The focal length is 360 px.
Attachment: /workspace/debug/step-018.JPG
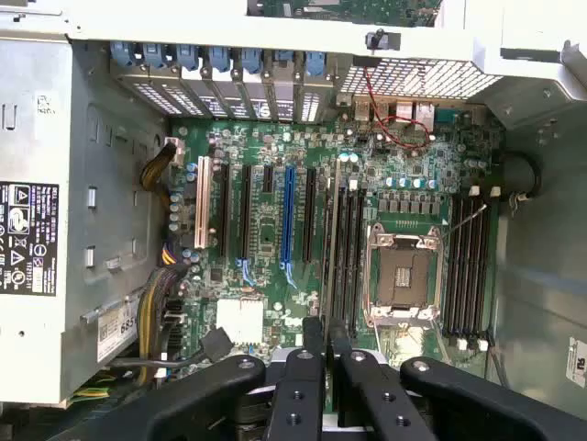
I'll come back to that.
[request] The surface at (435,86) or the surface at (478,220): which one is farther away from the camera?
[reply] The surface at (478,220).
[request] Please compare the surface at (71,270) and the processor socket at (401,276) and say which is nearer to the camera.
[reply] The surface at (71,270).
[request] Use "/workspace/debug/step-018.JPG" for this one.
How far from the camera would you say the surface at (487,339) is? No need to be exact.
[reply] 35 centimeters.
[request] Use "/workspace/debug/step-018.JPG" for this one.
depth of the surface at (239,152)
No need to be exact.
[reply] 35 centimeters.
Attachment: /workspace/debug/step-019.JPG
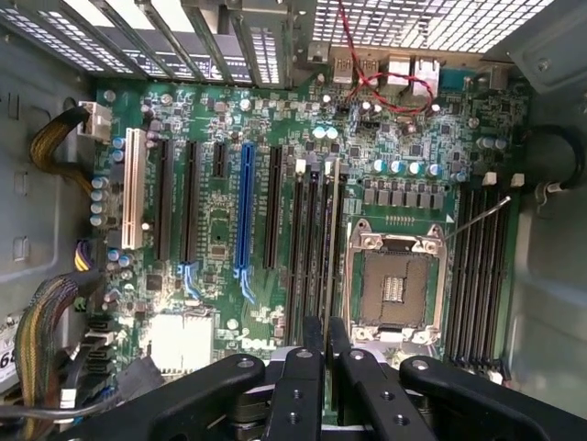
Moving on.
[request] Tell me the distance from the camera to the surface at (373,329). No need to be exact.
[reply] 28 centimeters.
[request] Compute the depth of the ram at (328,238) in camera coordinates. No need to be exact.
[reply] 27 centimeters.
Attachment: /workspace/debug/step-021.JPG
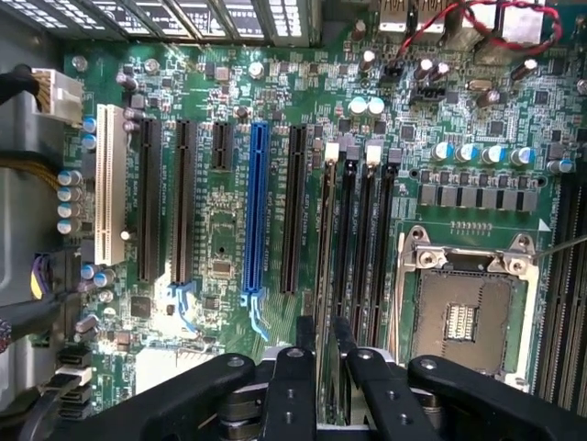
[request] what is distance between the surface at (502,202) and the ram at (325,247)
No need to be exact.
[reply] 9 centimeters.
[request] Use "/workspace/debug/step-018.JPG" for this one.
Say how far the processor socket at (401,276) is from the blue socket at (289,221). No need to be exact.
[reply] 12 centimeters.
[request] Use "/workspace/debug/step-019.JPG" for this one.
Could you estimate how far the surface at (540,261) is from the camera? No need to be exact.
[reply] 25 centimeters.
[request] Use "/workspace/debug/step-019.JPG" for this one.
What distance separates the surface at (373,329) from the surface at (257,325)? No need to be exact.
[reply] 9 centimeters.
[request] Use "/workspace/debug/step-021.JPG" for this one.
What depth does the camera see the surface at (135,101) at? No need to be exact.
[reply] 20 centimeters.
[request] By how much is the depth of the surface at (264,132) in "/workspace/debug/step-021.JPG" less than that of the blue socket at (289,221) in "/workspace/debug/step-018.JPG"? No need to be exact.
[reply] 15 centimeters.
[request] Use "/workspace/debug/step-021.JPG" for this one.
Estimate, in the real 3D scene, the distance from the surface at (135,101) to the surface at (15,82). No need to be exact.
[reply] 6 centimeters.
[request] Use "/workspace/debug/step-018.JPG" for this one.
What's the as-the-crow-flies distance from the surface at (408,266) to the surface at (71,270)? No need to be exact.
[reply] 28 centimeters.
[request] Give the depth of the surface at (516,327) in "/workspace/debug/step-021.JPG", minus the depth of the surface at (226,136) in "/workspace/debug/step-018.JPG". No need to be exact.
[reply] -15 centimeters.
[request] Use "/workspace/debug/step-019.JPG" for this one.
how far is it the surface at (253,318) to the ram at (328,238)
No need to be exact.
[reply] 8 centimeters.
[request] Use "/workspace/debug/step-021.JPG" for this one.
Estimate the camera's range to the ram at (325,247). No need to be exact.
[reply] 20 centimeters.
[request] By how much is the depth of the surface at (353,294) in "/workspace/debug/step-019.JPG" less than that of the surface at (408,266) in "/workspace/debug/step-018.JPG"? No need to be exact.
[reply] 8 centimeters.
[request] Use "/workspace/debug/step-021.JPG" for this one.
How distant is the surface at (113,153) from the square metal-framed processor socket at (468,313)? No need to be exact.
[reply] 21 centimeters.
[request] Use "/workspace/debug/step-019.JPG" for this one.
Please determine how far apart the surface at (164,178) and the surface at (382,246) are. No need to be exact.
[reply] 17 centimeters.
